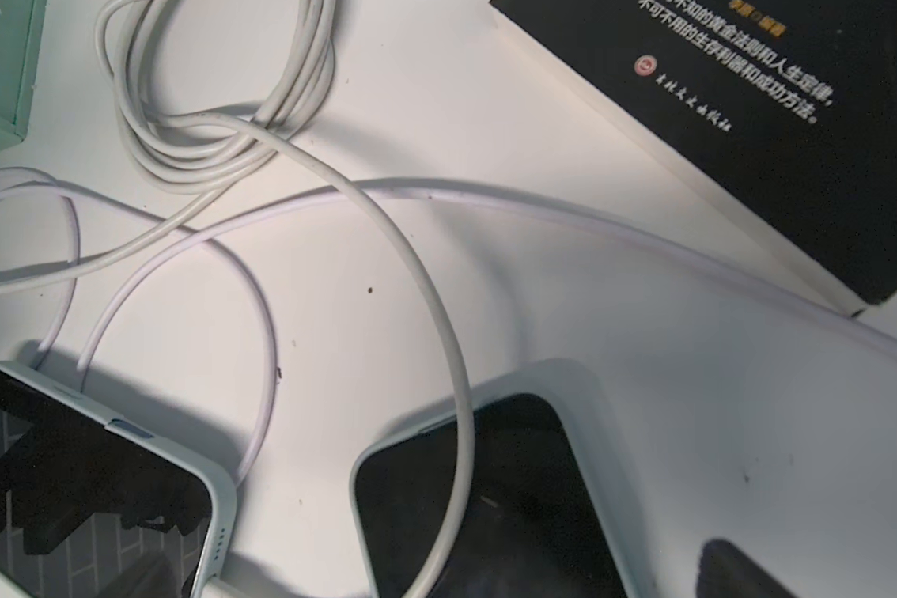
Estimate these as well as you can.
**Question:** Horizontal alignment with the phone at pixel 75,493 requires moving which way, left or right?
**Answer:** Left.

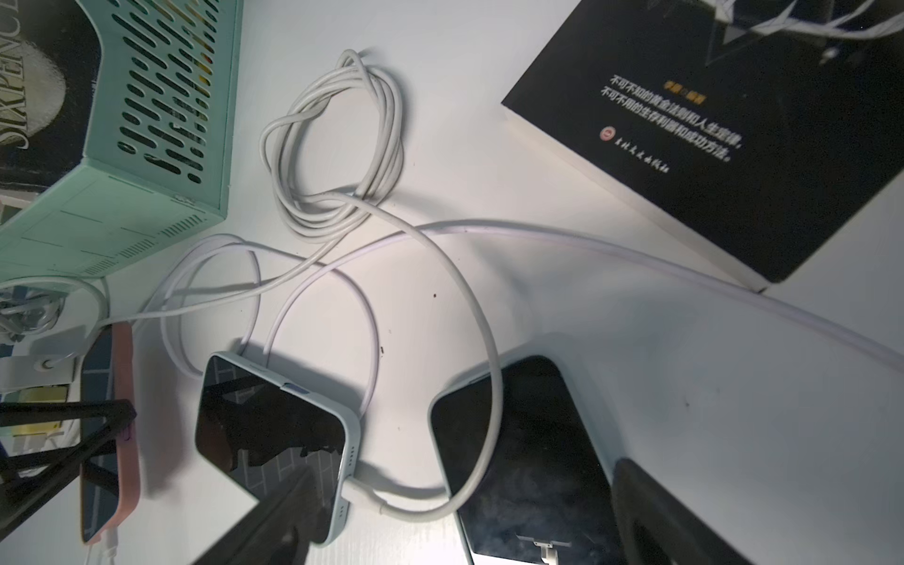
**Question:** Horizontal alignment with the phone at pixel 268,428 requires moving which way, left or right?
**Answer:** Left.

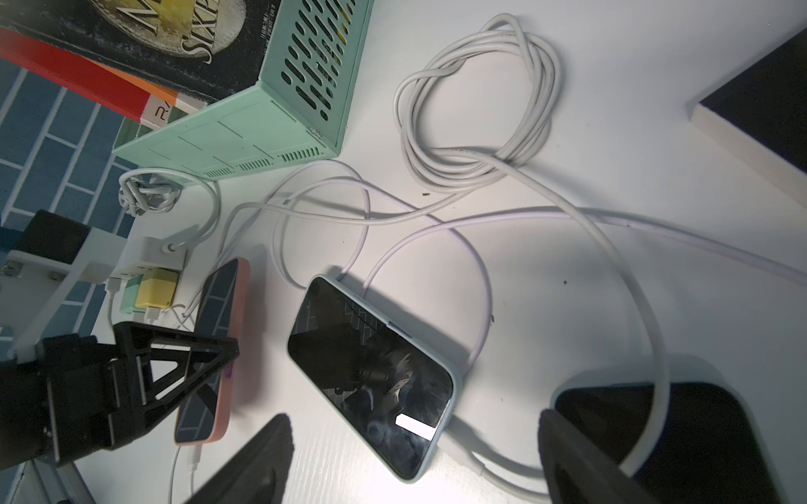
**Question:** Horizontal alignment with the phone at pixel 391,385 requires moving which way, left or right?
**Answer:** Left.

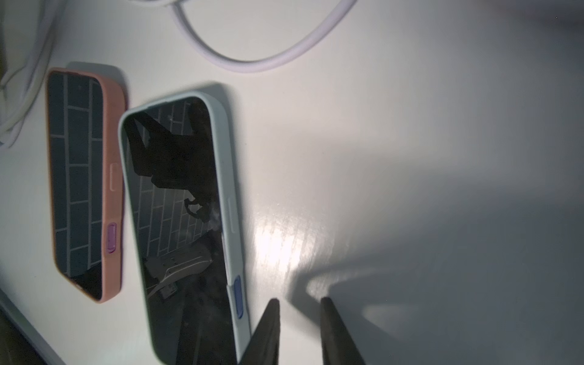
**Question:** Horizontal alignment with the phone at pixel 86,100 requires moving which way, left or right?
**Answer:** Left.

